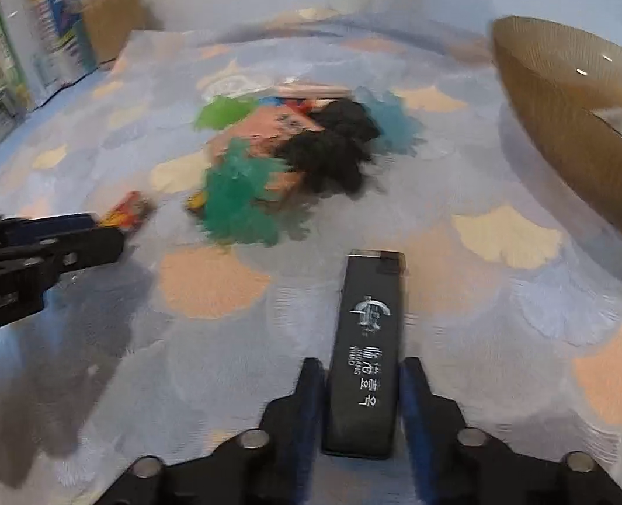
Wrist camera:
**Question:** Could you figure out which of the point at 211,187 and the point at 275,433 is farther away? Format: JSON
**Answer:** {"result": "point at 211,187"}

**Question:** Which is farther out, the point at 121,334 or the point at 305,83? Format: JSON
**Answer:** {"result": "point at 305,83"}

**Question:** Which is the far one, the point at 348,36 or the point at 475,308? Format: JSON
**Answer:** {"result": "point at 348,36"}

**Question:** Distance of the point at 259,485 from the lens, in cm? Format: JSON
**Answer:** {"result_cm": 6.5}

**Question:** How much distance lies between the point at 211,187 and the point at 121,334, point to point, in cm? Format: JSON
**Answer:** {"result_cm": 8.1}

